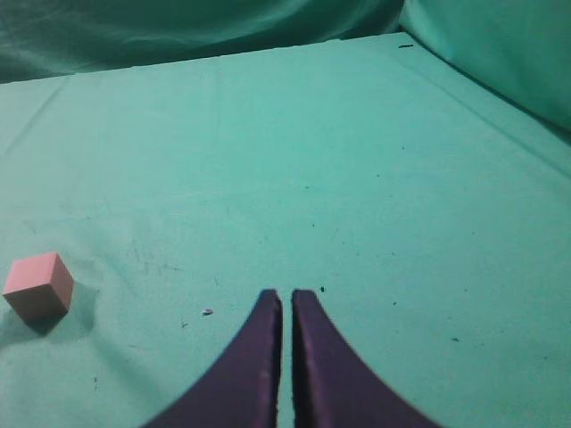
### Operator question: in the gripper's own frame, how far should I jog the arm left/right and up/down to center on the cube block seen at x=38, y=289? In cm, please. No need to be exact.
16 cm left and 10 cm down

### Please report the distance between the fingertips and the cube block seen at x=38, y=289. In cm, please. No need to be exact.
around 24 cm

